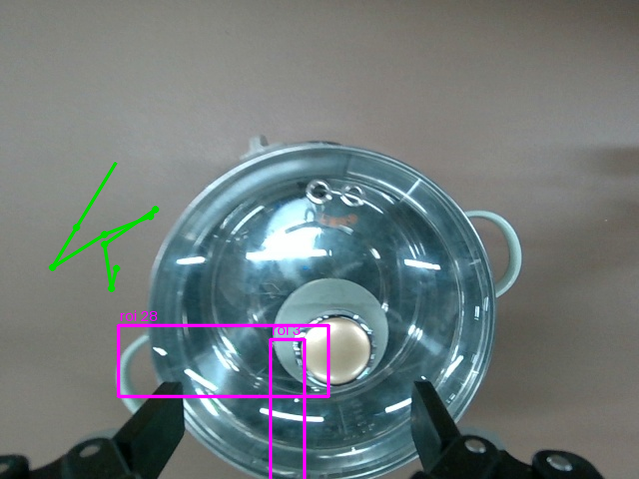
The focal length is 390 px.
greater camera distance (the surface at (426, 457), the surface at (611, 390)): the surface at (611, 390)
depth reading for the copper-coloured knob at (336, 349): 8.4in
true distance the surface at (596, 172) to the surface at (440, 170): 6.8in
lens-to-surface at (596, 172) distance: 16.3in
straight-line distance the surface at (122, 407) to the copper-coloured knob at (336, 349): 12.0in
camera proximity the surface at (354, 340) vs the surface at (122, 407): the surface at (354, 340)
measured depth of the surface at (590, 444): 17.5in
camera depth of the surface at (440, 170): 15.7in
